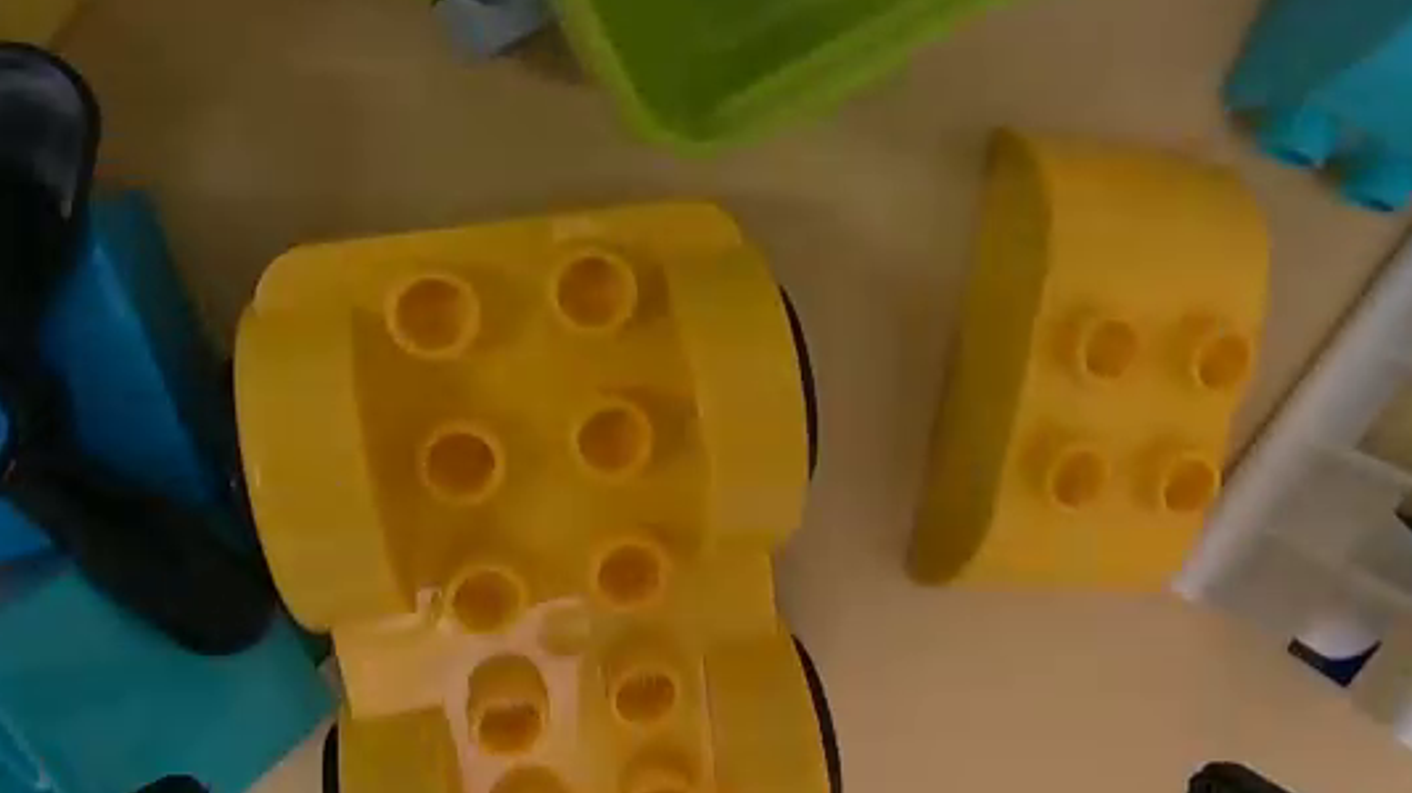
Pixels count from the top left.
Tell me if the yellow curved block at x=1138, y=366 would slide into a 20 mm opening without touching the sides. No.
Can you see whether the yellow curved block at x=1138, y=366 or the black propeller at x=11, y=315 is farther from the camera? The yellow curved block.
